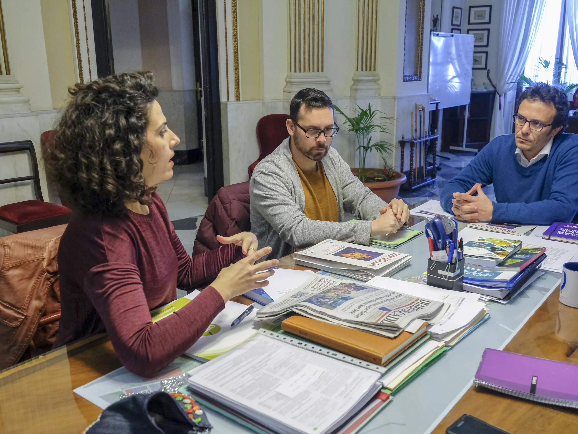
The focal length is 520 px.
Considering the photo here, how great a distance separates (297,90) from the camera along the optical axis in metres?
4.69

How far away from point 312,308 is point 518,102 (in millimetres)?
1683

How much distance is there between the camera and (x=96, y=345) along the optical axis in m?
1.16

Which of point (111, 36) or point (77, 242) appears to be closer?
point (77, 242)

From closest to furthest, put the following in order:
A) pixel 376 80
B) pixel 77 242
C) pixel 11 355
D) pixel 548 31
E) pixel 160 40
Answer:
pixel 77 242
pixel 11 355
pixel 376 80
pixel 160 40
pixel 548 31

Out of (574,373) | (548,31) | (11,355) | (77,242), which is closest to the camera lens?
(574,373)

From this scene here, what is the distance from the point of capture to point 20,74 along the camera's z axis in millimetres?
3885

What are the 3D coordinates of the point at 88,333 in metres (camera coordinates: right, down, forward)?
(-0.49, 0.28, 1.27)

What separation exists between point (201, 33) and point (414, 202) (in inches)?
99.8

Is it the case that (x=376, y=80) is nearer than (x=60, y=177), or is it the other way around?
(x=60, y=177)

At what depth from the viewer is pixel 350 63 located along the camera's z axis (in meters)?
5.11

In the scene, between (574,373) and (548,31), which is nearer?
(574,373)

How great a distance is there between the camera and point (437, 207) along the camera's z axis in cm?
231

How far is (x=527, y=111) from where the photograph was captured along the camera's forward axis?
2.17 m

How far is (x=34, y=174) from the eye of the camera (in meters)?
3.85

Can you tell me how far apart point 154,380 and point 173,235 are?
61 centimetres

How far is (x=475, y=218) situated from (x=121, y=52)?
572 centimetres

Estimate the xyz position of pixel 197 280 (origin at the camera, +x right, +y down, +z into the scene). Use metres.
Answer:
(-0.28, 0.19, 1.60)

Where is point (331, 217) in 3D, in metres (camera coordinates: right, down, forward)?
(0.19, 0.00, 2.27)

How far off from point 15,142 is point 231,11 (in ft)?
6.68

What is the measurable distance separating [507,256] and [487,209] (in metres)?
0.56

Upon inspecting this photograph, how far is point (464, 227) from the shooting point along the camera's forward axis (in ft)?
6.53

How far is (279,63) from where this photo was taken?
467cm
